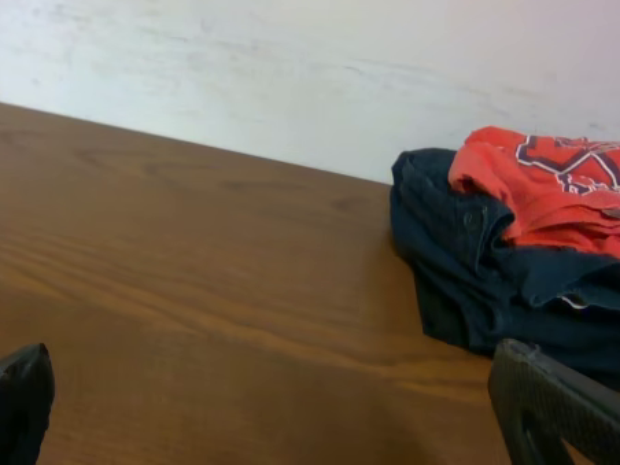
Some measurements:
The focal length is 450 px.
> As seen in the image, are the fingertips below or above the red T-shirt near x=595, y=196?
Below
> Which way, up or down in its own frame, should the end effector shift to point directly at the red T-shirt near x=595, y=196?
Down
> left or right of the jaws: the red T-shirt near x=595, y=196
Right
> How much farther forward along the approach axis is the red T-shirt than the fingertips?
240 millimeters
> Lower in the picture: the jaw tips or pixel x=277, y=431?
Pixel x=277, y=431
